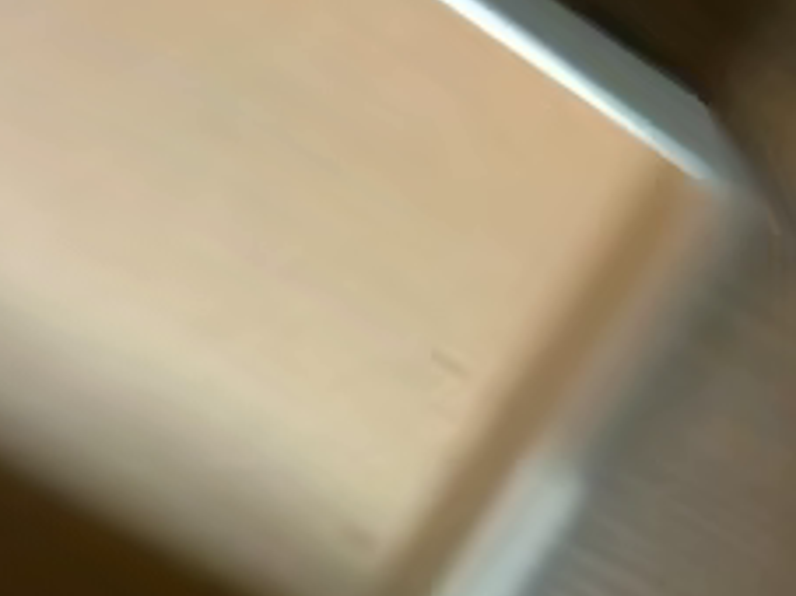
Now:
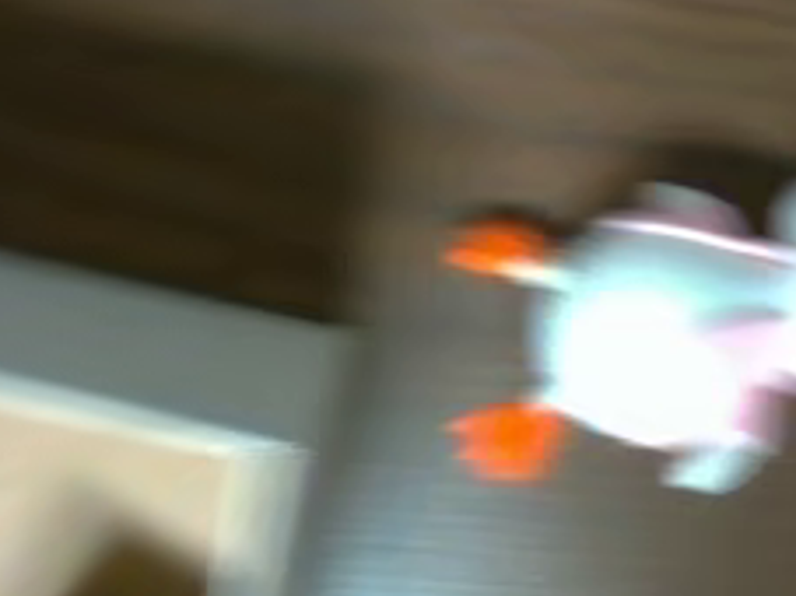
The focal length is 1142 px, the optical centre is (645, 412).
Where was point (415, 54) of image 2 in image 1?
out of view
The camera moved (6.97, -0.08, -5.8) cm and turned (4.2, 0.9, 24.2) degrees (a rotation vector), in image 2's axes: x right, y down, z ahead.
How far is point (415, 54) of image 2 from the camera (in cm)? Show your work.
Same point in image 1: out of view, so can't triangulate
Estimated depth ~ 26.6 cm
